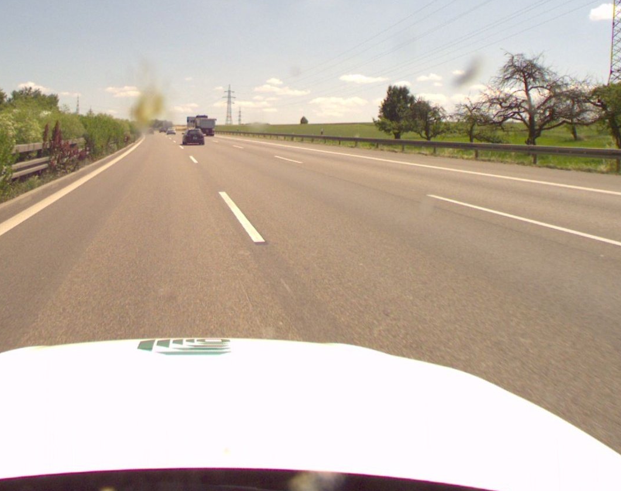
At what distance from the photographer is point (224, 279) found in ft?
19.0

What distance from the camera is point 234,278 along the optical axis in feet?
19.2

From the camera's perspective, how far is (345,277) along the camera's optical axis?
5.97m

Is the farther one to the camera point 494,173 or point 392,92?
point 392,92

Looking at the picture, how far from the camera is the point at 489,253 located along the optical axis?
7.37 meters

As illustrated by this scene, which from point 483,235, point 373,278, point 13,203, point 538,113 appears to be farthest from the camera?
point 538,113

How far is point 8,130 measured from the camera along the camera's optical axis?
11.9 meters

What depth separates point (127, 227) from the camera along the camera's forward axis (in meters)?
8.47

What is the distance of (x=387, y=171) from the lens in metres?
19.2

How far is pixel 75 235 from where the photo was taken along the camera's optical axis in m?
7.66

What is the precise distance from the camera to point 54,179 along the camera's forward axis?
48.0ft

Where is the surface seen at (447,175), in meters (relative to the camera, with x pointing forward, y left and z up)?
(17.95, -3.82, 2.10)

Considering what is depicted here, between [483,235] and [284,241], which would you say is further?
[483,235]

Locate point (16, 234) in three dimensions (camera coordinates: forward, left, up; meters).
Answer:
(7.78, 4.29, 0.08)

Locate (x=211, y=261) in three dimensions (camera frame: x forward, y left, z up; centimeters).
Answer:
(655, 115, -18)

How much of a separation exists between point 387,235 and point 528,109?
48247 millimetres

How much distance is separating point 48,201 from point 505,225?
843 cm

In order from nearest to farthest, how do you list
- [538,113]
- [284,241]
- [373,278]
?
[373,278]
[284,241]
[538,113]

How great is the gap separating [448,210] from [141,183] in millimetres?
8315

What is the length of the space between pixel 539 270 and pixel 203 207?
6.05 m

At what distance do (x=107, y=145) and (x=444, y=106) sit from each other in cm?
4982

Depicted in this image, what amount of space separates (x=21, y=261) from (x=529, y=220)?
7412 mm

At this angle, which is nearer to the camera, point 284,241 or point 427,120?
point 284,241
